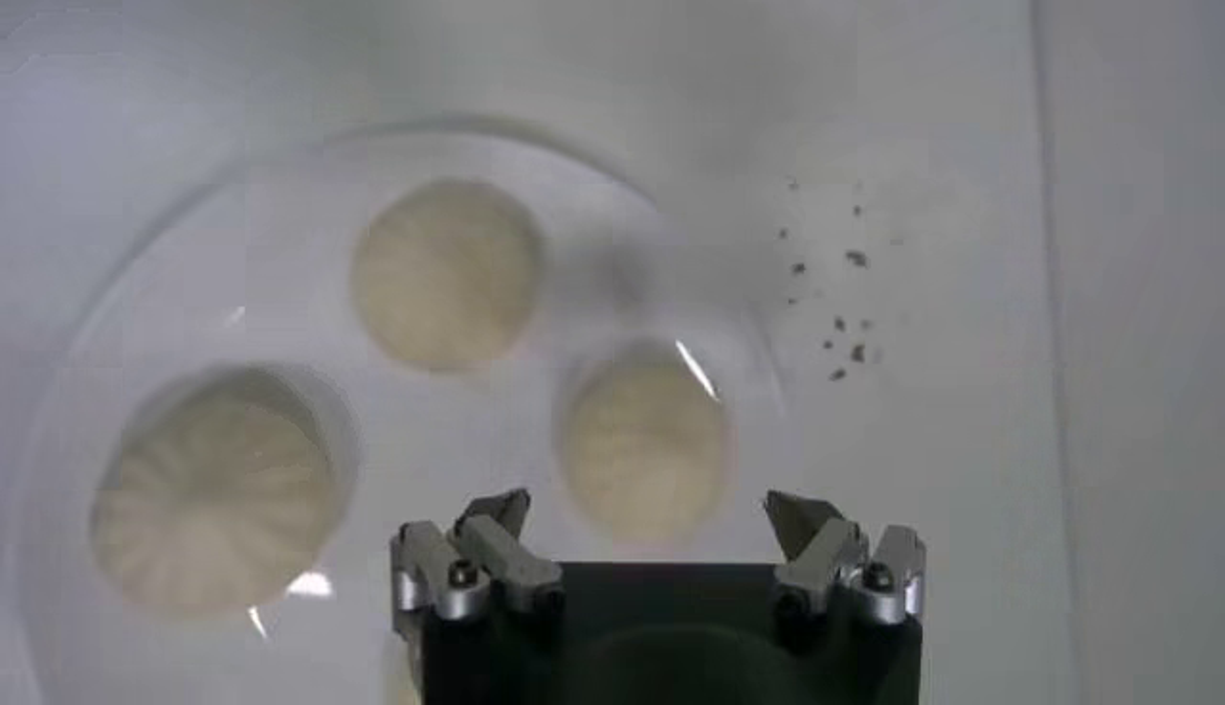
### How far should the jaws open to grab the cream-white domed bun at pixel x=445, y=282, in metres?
0.082 m.

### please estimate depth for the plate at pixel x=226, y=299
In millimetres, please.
259 mm.

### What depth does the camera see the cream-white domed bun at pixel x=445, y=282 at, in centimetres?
29.2 cm.

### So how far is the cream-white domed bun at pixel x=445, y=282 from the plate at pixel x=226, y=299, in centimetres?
8.9 cm.

